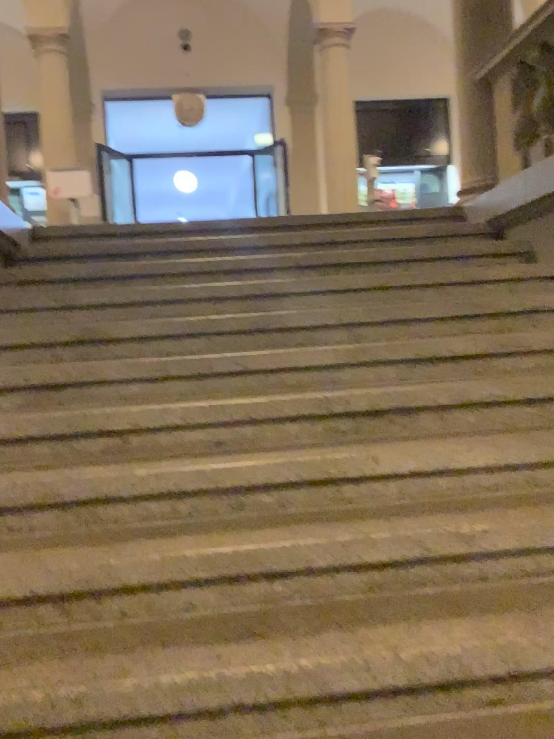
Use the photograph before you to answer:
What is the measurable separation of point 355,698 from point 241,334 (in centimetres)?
175

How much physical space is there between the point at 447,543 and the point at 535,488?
38 centimetres

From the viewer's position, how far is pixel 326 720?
5.15 feet

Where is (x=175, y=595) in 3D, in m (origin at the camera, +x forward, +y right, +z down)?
(1.84, -0.24, 0.53)

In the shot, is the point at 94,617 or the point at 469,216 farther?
the point at 469,216

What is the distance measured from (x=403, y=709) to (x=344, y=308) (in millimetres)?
1932

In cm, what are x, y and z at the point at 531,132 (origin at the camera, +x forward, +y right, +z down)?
(438, 141, -132)

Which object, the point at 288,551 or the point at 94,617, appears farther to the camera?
the point at 288,551

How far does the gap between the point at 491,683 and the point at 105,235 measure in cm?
334

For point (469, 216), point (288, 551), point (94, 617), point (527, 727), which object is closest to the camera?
point (527, 727)

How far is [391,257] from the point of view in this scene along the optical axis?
3.86m

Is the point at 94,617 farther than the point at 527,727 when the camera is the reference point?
Yes

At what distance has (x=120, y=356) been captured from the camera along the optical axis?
117 inches

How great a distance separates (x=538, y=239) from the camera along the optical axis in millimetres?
3684

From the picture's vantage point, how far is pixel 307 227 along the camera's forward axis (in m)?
4.30

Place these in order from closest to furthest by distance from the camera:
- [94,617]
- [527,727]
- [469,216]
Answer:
[527,727]
[94,617]
[469,216]

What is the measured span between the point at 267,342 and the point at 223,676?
1.68 metres

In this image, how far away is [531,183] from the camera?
3575 millimetres

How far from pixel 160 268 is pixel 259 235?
64 cm

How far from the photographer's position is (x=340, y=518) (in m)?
2.07

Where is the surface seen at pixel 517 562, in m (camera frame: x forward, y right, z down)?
(1.97, 0.60, 0.48)

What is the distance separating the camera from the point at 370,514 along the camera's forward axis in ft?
6.86

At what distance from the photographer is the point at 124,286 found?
3.61m
